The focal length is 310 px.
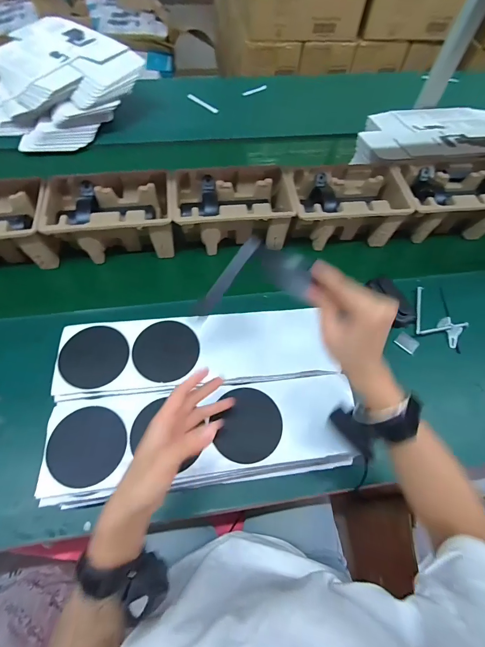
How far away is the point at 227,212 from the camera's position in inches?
22.59

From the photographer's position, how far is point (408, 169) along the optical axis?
0.657m

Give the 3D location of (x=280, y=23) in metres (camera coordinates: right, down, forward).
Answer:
(0.171, -1.333, 1.398)

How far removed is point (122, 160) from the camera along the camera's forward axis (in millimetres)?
1030

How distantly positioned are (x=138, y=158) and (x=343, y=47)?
120.9 centimetres

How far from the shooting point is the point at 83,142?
815mm

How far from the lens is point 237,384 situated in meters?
0.442

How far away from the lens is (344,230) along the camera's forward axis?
67.1 centimetres

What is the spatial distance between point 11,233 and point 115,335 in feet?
0.853

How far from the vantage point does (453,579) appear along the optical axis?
0.274m

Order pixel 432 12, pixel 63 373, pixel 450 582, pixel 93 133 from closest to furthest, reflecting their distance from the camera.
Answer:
pixel 450 582, pixel 63 373, pixel 93 133, pixel 432 12

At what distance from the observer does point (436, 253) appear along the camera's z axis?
731 millimetres

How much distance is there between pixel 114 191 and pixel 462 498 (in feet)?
2.340

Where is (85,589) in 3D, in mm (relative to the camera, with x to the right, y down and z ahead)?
(-146, 247, 292)

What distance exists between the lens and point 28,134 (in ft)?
2.631

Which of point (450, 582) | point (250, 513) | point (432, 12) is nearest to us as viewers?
point (450, 582)

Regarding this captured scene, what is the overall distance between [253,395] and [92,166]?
37.87 inches

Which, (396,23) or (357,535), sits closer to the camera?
(357,535)

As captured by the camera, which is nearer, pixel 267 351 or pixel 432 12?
pixel 267 351

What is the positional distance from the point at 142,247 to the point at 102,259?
8.3 centimetres

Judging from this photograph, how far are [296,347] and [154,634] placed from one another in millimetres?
333

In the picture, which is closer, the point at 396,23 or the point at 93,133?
the point at 93,133

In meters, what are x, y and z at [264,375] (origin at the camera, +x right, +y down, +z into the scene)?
(0.032, 0.075, 0.447)
